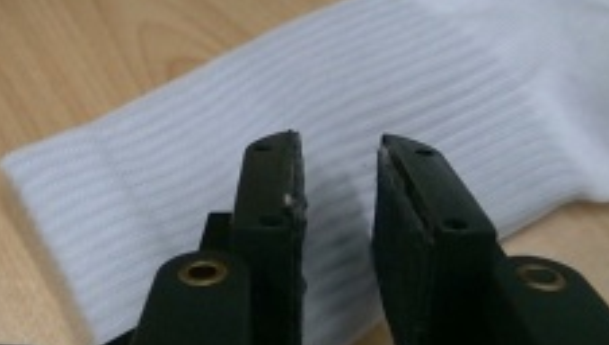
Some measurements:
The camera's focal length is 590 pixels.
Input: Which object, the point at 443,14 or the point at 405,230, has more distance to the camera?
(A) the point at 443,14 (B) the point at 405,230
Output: A
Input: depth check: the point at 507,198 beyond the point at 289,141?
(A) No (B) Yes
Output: B
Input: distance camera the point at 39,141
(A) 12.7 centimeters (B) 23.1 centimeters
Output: A
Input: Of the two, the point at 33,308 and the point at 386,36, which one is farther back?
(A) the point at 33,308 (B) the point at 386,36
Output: B
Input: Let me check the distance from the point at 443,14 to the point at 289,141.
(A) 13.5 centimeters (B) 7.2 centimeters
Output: B
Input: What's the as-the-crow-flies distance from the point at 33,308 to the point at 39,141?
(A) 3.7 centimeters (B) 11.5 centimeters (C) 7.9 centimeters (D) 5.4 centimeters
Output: A
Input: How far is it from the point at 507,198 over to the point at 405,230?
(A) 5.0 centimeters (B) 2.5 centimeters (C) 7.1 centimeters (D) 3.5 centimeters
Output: A
